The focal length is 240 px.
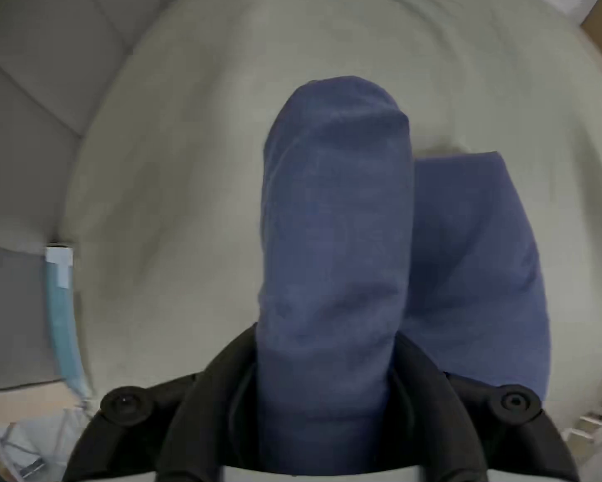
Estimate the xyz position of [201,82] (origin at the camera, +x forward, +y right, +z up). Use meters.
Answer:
(0.184, -0.102, 0.151)

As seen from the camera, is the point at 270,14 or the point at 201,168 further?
the point at 270,14

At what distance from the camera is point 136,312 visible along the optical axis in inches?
6.31

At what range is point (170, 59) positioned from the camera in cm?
20.2

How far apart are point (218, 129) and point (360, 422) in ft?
0.670

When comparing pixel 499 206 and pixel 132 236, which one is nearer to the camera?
pixel 499 206

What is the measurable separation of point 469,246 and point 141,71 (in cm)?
40.4

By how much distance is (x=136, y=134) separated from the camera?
0.187m

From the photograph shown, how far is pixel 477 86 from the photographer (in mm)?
149

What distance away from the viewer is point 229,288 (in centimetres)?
15.1

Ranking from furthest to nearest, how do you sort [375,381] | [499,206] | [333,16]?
[333,16] → [499,206] → [375,381]

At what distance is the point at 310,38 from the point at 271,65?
0.055 metres

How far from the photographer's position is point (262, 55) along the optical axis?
180mm

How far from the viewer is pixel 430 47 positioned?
0.162 m

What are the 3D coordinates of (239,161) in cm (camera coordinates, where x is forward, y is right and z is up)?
(16.4, -4.6, 5.8)

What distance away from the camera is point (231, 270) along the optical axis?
0.500 feet

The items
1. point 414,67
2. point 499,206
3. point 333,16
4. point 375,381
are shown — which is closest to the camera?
point 375,381

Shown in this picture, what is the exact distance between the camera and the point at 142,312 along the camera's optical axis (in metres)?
0.159

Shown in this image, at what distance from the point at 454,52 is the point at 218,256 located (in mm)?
300

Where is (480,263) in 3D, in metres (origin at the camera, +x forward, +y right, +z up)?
(0.134, 0.125, -0.019)

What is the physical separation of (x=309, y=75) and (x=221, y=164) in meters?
0.108

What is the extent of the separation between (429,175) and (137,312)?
0.250 metres

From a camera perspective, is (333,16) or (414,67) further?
(333,16)
